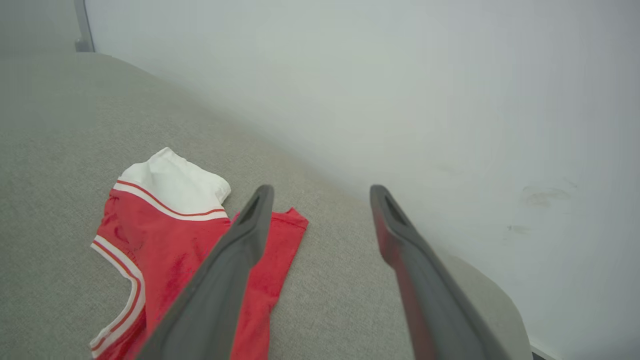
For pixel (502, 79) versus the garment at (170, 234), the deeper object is pixel (502, 79).
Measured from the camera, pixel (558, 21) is thirty-five centimetres away.
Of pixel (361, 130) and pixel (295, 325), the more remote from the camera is pixel (361, 130).
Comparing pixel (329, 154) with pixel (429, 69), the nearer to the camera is pixel (429, 69).
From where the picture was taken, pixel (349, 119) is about fifty-eight centimetres away.
